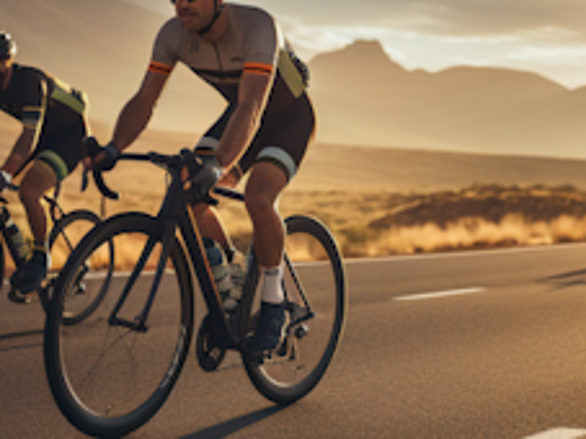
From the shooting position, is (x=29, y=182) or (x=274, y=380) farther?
(x=29, y=182)

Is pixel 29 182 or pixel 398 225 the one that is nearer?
pixel 29 182

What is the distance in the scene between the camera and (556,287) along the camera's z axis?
40.6 feet

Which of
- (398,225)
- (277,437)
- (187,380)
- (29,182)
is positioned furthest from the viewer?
(398,225)

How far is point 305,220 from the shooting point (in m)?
6.44

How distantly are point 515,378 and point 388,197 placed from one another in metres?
52.9

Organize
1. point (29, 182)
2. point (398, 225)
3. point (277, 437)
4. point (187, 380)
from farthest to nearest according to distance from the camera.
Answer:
point (398, 225), point (29, 182), point (187, 380), point (277, 437)

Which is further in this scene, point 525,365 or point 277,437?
point 525,365

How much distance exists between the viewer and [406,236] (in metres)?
22.8

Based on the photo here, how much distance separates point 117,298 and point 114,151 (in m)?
0.75

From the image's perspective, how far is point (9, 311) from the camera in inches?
364

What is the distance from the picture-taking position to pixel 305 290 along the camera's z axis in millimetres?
6799

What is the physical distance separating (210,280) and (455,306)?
5.42 m

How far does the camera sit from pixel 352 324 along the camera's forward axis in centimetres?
907

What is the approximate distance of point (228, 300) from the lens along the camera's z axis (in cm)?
552

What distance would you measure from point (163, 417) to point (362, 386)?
4.69 feet

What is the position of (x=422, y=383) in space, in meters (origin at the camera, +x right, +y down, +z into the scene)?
(0.79, 0.99, 6.64)

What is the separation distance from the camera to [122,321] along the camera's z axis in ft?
16.9

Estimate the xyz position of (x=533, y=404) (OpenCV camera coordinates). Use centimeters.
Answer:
(135, 103, 613)

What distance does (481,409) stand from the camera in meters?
5.96

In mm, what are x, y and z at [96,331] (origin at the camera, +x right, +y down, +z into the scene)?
(-931, 529, 5165)

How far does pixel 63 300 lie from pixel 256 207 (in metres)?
1.20

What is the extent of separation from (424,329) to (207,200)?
389cm
